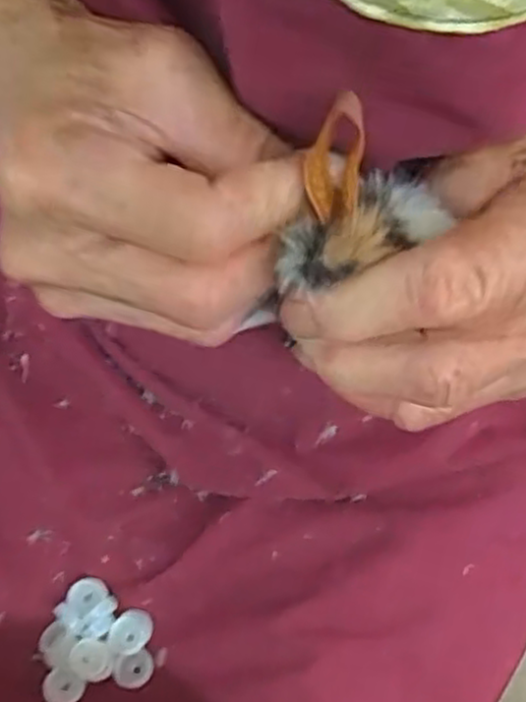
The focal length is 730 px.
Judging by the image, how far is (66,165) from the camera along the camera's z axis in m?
0.171

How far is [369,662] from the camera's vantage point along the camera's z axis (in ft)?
0.955

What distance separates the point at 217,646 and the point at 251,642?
0.052 feet

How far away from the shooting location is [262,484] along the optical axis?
317 mm

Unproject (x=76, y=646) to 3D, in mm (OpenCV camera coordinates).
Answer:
(-83, 131, 311)

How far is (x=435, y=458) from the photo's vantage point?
0.304 meters

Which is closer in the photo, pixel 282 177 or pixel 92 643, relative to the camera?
pixel 282 177

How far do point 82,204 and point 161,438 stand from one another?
0.564 feet

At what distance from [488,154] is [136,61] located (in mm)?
95

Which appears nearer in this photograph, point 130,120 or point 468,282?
point 468,282

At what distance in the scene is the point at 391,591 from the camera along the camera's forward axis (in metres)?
0.298

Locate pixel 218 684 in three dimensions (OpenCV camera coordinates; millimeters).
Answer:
(-18, 140, 295)

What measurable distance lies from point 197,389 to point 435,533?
0.397 feet

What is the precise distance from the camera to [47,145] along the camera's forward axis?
172 millimetres

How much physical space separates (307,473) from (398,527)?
0.044 m

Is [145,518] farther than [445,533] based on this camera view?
Yes

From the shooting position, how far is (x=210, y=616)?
0.312m

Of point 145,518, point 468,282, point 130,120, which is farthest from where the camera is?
point 145,518

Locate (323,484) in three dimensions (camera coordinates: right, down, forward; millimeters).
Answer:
(26, 57, 313)

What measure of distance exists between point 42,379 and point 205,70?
0.604 ft

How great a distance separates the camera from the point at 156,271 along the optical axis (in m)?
0.186

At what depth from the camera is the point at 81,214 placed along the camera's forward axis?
176 mm

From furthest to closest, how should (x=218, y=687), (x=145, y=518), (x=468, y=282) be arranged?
(x=145, y=518)
(x=218, y=687)
(x=468, y=282)
